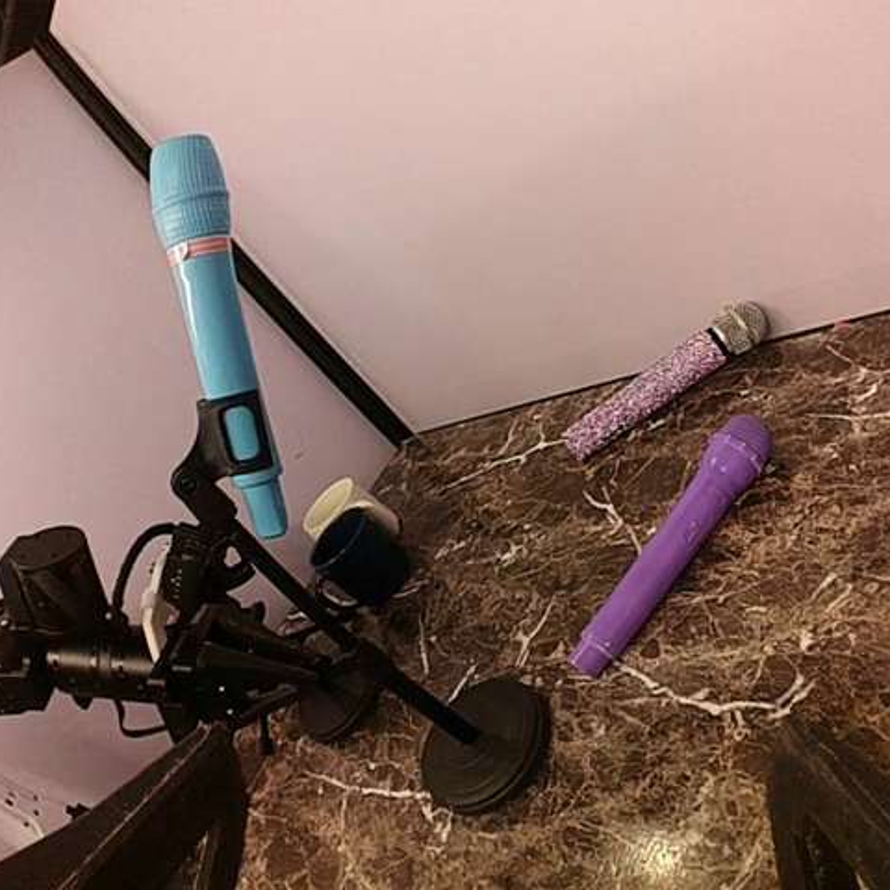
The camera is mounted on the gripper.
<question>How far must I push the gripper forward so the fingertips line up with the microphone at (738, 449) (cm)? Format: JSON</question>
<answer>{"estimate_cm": 34.6}</answer>
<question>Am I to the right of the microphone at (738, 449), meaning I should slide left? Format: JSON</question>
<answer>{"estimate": false}</answer>
